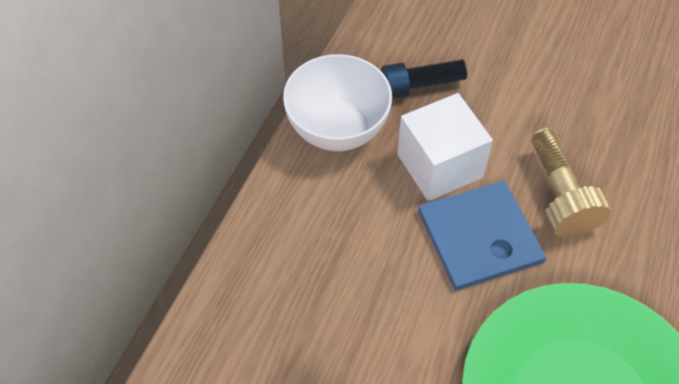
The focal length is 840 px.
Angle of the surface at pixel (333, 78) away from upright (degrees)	27
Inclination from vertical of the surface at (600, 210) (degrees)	1
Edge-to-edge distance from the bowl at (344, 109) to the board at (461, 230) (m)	0.070
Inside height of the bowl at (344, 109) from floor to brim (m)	0.040
